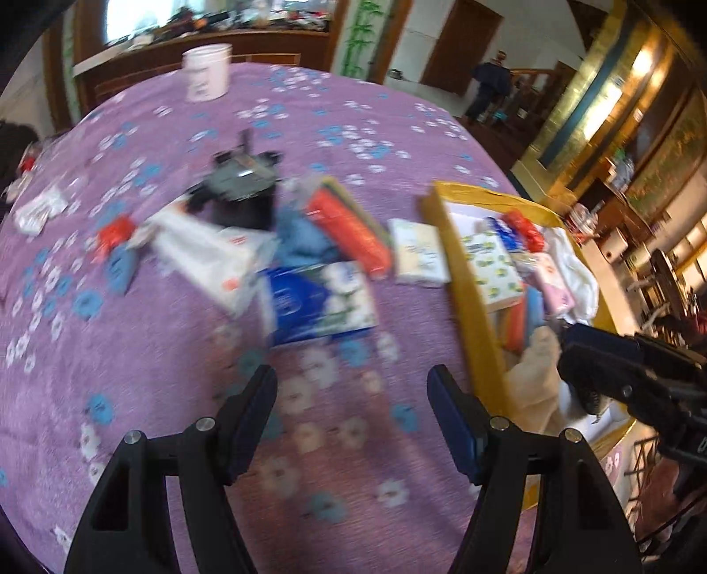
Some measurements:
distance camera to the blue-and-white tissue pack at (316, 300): 177 mm
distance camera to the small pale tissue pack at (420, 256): 230 mm
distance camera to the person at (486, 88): 2027 mm
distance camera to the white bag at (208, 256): 171 mm
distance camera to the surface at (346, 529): 125 mm
